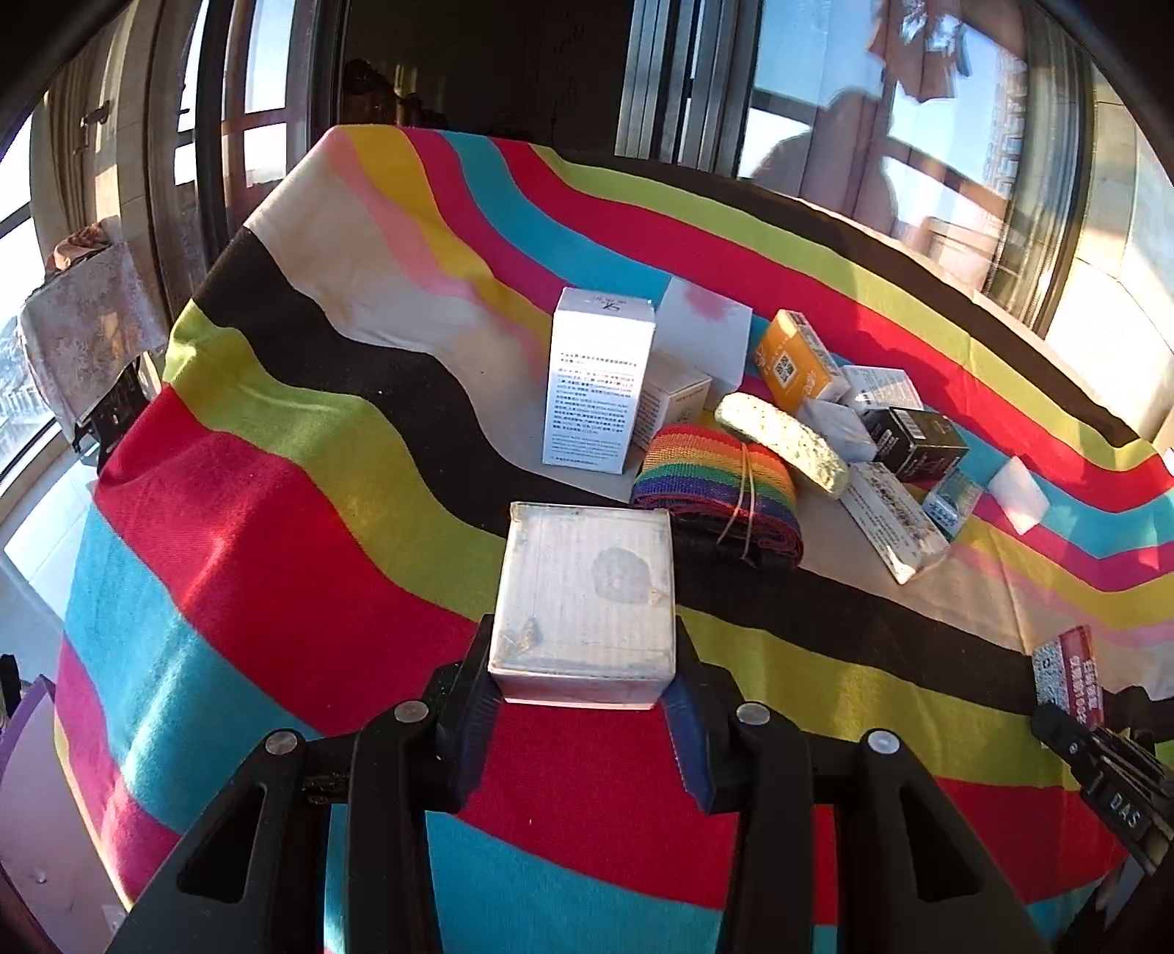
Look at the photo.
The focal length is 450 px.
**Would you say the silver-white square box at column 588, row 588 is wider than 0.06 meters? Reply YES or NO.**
NO

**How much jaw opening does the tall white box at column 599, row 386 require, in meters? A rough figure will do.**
around 0.04 meters

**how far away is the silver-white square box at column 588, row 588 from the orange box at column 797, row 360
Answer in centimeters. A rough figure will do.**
around 24 centimeters

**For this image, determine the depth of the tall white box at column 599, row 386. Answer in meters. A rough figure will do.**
around 0.19 meters

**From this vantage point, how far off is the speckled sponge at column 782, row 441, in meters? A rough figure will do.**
around 0.18 meters

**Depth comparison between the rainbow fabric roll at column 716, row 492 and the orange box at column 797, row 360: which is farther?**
the orange box

